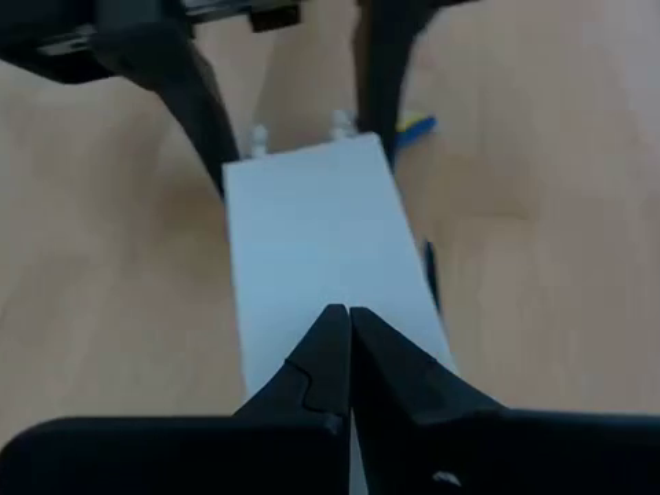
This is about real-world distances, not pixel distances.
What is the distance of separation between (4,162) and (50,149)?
2.3 cm

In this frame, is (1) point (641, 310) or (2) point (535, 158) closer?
(1) point (641, 310)

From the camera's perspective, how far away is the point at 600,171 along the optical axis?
0.171 metres

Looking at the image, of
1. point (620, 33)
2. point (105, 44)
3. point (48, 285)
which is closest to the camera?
point (105, 44)

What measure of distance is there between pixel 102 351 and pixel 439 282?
0.122 m

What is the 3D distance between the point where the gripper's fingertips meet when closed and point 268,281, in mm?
34

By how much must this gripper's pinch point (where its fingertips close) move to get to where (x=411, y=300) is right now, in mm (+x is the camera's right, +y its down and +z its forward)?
(19, -4, 16)

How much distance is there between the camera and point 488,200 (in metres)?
0.169

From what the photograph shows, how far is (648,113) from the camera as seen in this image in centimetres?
18.0

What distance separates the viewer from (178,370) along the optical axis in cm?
15.1

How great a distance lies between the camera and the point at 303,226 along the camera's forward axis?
0.463ft

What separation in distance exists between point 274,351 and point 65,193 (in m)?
0.131

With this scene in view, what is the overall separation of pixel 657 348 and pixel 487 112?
10.4cm

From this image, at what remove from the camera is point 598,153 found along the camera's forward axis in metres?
0.174

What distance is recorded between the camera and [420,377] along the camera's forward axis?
0.232 feet

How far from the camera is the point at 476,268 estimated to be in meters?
0.158

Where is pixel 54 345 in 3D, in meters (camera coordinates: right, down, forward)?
(-0.101, 0.036, 0.158)

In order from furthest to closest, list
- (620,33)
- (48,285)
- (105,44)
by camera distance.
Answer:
(620,33) → (48,285) → (105,44)

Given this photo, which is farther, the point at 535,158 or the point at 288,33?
the point at 288,33

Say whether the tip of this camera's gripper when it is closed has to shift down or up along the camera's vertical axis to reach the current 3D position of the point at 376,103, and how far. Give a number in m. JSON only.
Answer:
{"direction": "up", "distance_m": 0.067}

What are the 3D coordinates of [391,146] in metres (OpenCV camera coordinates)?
(0.021, -0.036, 0.160)

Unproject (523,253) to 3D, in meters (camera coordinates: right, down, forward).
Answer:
(0.066, 0.002, 0.159)

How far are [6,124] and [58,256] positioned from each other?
9.0 cm

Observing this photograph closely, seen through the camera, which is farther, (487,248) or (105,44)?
(487,248)

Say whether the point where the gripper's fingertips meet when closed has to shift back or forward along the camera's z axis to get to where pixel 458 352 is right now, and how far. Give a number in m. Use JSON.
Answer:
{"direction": "forward", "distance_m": 0.036}

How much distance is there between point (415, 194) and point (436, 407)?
12.1cm

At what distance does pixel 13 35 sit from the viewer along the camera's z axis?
0.118 meters
